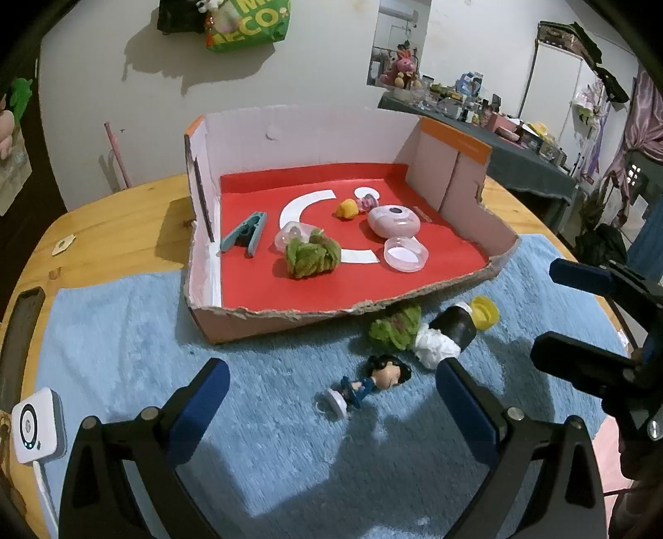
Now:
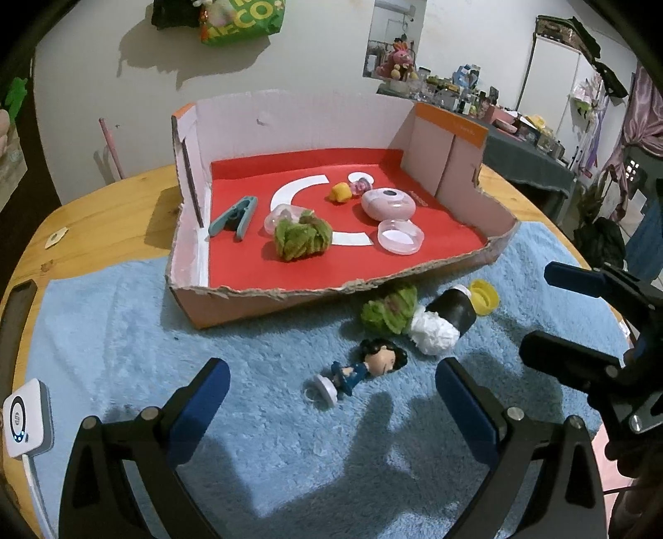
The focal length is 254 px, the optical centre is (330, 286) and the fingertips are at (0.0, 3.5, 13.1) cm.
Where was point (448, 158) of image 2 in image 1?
[452, 174]
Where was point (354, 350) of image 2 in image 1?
[362, 365]
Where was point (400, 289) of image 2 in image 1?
[405, 308]
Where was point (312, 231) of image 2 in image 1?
[322, 251]
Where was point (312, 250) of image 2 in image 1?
[321, 268]
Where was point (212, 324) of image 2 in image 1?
[227, 339]
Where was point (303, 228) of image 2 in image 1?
[314, 248]
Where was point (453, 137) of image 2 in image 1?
[457, 153]
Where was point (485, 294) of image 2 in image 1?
[486, 309]
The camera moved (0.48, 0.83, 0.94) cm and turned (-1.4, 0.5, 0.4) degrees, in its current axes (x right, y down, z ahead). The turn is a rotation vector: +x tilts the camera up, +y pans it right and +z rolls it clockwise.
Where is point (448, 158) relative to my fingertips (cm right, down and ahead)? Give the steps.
In image 1: (452, 174)
Lens distortion: too large to triangulate
Depth by eye ≈ 25.2 cm
Right of the camera ≈ 14.2 cm
Down from the camera ≈ -15.2 cm
Offset = (right, down, depth) − fingertips = (14.2, -15.2, 25.2) − (0.0, 3.5, 13.1) = (14.2, -18.7, 12.1) cm
Between the fingers? no
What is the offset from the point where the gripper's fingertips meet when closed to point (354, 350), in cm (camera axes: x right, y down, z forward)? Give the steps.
In image 1: (362, 365)
Lens distortion: small
Corrected for the turn = (362, 365) rotated by (1.4, -0.5, -0.4) degrees = (360, 358)
Parallax in y = 358 − 350 = 8 px, too small to triangulate
Depth by eye ≈ 15.3 cm
Right of the camera ≈ 1.5 cm
Down from the camera ≈ 4.0 cm
Offset = (right, down, depth) − fingertips = (1.5, 4.0, 15.3) − (0.0, 3.5, 13.1) = (1.5, 0.5, 2.2) cm
Between the fingers? no
